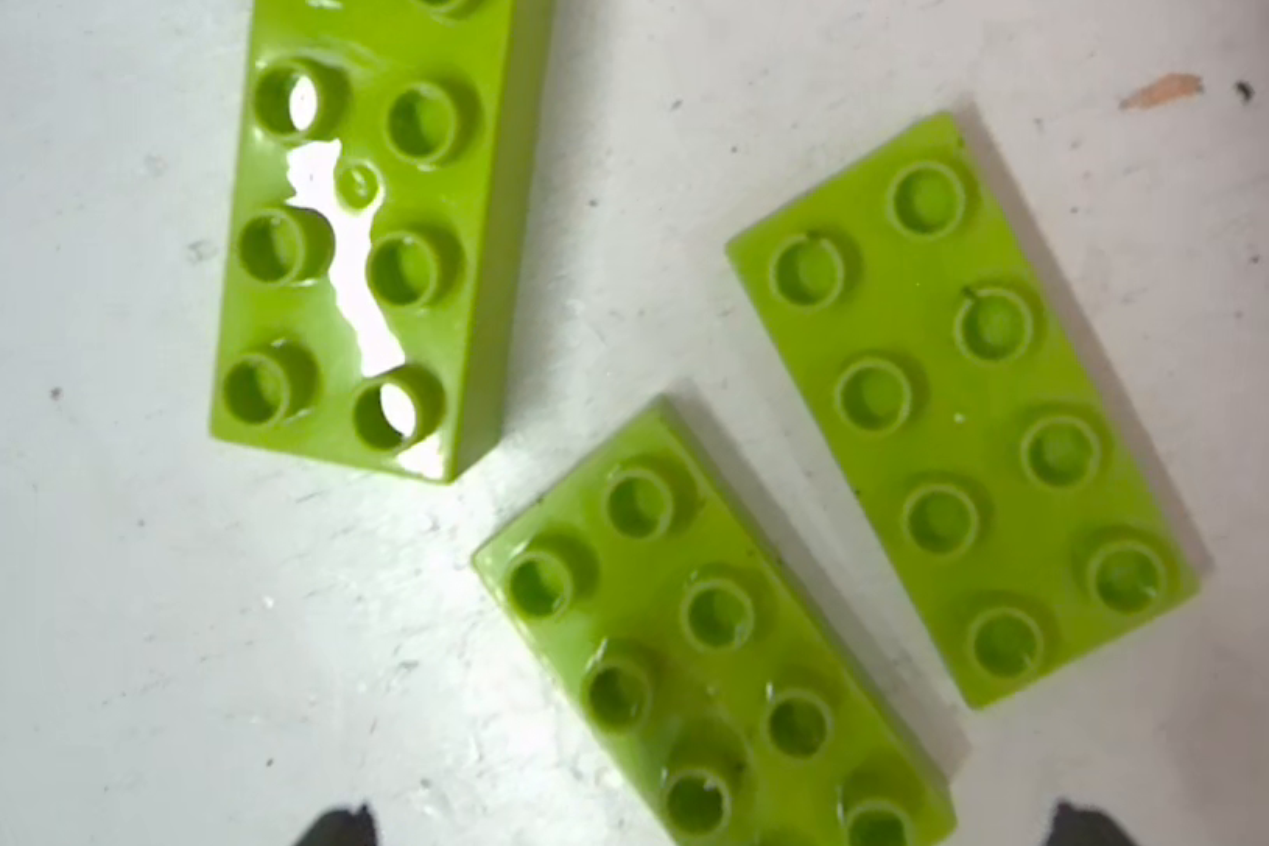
<question>Which horizontal direction in the image must a gripper holding the green brick at <645, 588> go to deliver it to the green lego at <894, 290>, right or left?</question>
<answer>right</answer>
<question>Sorting by position in the frame with the lowest in the image listed first, which of the green brick at <645, 588> or the green lego at <894, 290> comes first?</question>
<answer>the green brick</answer>
<question>If you slide a sheet of paper up over the printed photo from its bottom edge, which of the green brick at <645, 588> or the green lego at <894, 290> gets hidden first?</question>
<answer>the green brick</answer>
<question>If the green brick at <645, 588> should be pushed away from the green lego at <894, 290>, do the fingers go on its right or left side in the camera image?</question>
<answer>right</answer>
